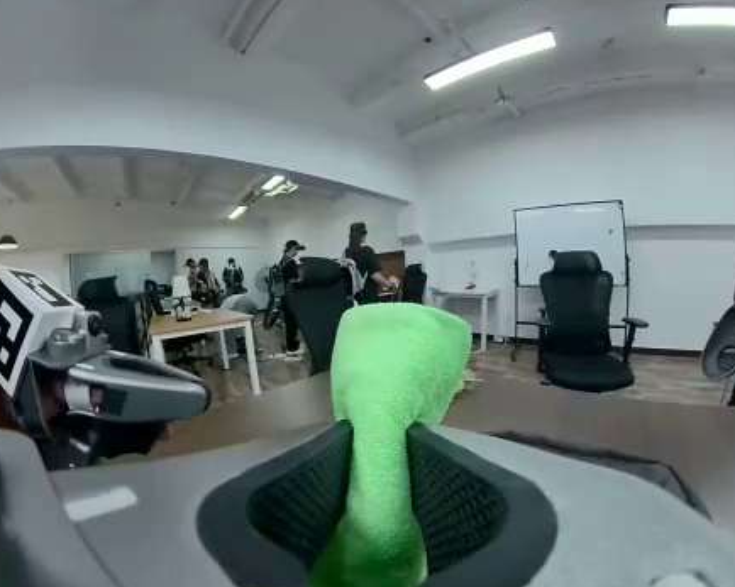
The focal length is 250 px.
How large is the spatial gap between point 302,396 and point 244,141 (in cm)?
231.0

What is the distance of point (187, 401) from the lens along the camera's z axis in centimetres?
15.9

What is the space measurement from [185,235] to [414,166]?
4237 mm

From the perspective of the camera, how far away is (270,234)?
525.8 cm

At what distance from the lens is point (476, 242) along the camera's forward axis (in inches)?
128.32

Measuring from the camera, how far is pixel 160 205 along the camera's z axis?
12.675 ft

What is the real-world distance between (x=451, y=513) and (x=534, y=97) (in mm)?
3744

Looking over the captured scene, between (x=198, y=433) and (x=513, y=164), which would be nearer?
(x=198, y=433)

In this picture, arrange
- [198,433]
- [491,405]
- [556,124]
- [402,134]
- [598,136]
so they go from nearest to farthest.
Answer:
1. [198,433]
2. [491,405]
3. [598,136]
4. [556,124]
5. [402,134]

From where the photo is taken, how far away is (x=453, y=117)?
2.845 meters

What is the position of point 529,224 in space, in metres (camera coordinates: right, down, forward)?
(1.806, -0.790, 2.530)

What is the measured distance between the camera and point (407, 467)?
9.2 cm

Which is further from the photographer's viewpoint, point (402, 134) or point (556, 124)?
point (402, 134)

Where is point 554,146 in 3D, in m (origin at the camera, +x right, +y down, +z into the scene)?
(2.165, -1.745, 2.343)

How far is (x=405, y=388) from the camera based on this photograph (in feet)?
0.345

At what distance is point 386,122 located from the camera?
325.4 centimetres

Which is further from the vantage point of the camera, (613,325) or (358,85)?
(358,85)

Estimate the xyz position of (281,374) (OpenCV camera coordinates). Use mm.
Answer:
(-938, 883, 2669)

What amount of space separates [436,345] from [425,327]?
0.010 metres

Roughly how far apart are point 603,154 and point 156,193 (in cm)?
667.8

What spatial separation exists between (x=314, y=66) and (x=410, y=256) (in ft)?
9.330

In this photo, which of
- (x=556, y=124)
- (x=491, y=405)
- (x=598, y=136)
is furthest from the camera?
(x=556, y=124)

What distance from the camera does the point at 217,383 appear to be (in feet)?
7.940
